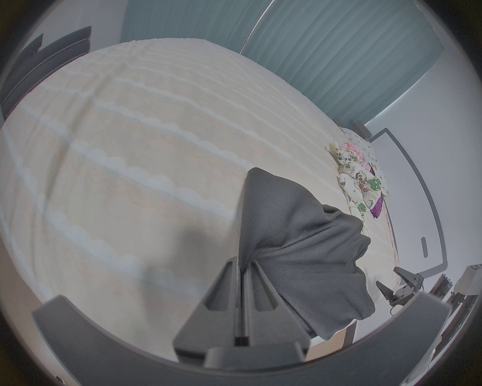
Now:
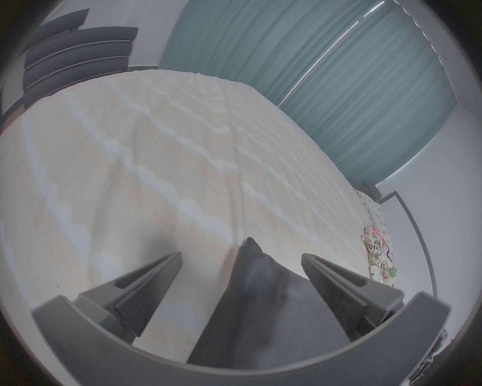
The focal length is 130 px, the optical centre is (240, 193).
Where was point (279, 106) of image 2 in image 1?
[241, 53]
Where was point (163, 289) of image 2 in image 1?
on the gripper
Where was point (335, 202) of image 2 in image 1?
[268, 101]
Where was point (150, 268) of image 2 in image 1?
on the gripper
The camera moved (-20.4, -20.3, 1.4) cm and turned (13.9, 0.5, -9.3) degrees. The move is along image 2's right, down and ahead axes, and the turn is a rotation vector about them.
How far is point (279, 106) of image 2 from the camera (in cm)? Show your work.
Match in image 1: (241, 53)
Lens distortion: too large to triangulate
Estimated depth ≈ 120.6 cm
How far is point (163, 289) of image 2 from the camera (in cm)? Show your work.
Match in image 1: it moves with the camera, so can't triangulate
Estimated depth ≈ 6.2 cm
